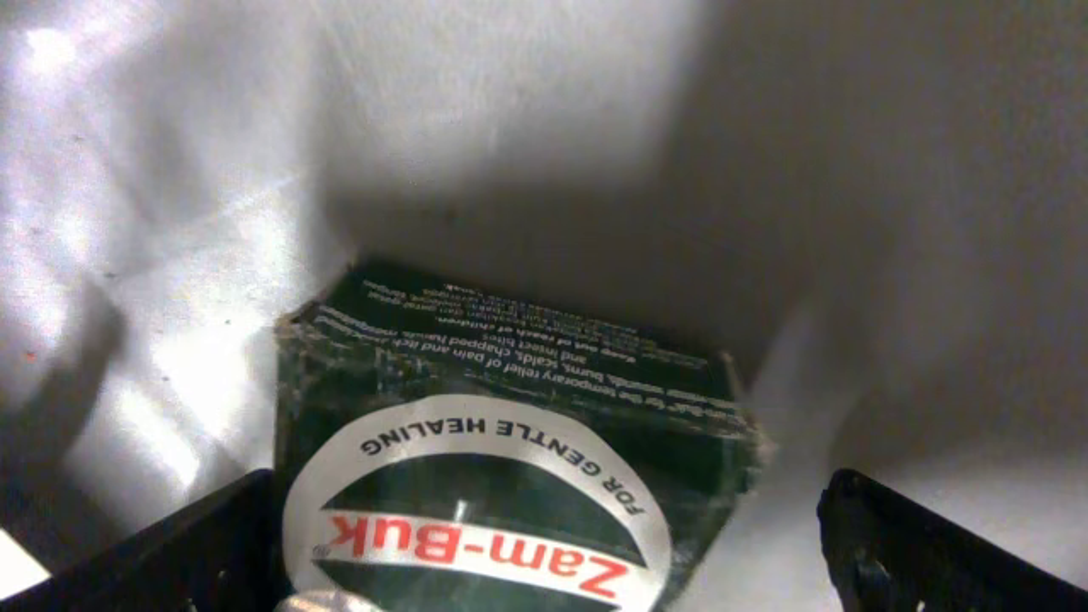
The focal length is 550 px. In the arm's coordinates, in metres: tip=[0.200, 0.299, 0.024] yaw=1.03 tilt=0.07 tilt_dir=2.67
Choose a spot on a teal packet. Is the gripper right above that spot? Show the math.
Teal packet: pixel (519, 444)
Going straight down, the gripper lands at: (542, 502)
Offset right in the image ≈ -0.003 m
Offset up in the image ≈ 0.024 m
Image right, in the arm's axes = (cos(yaw), sin(yaw)) = (cos(1.03), sin(1.03)) = (0.515, 0.857)
Image up, in the arm's axes = (-sin(yaw), cos(yaw)) = (-0.857, 0.515)
Move = offset right × image right + offset up × image up = -0.003 × (0.515, 0.857) + 0.024 × (-0.857, 0.515) = (-0.022, 0.010) m
Goal = tip + move = (0.200, 0.299) + (-0.022, 0.010) = (0.178, 0.309) m
Distance to move = √((-0.022)² + 0.010²) = 0.024 m
Lined up (within 0.02 m)? 0.024 ≥ 0.02, so no
